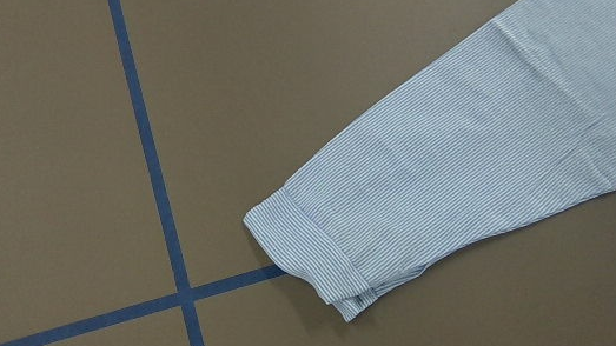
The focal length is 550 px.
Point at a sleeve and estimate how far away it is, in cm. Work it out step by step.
Location: (543, 114)
Endpoints: (444, 55), (549, 214)
Apparent size = √((549 − 444)² + (214 − 55)²) = 191 px
Physical size ≈ 16.0 cm
Depth = focal length × physical size / apparent size = 550 × 16.0 / 191 = 46.1 cm
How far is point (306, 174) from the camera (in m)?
0.440
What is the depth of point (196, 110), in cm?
45.8
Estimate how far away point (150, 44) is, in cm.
47.4
